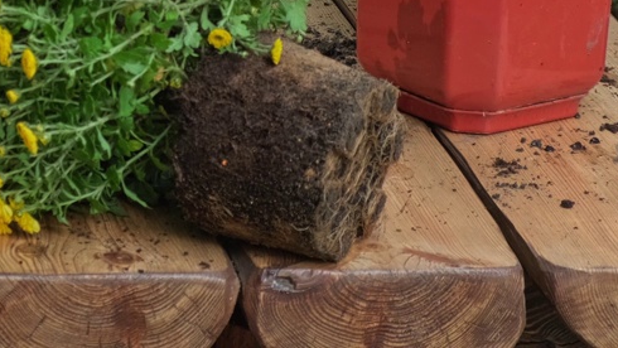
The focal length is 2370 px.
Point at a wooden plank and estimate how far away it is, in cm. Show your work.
Location: (395, 266)
Opposite edges: (244, 308), (502, 237)
Span in pixels = √((502 - 244)² + (308 - 237)²) = 268 px
Physical span ≈ 19.0 cm
Distance from the camera = focal length × physical span / span in pixels = 2370 × 19.0 / 268 = 168.0 cm
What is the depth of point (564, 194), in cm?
178.8
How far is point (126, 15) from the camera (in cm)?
170.1
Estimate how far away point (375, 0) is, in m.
1.899
